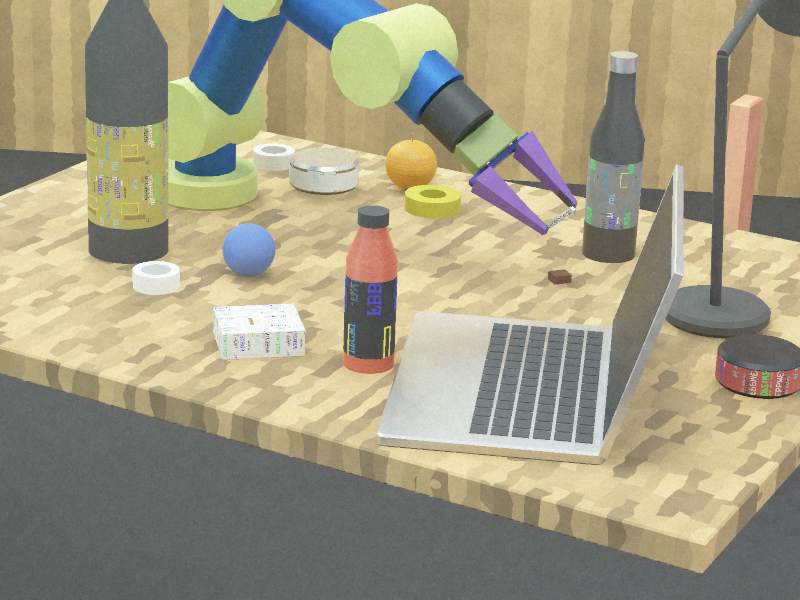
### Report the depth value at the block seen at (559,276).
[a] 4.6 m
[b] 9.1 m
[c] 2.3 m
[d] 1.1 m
[c] 2.3 m

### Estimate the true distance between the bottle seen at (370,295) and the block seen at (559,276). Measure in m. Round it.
0.3 m

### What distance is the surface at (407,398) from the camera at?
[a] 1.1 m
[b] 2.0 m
[b] 2.0 m

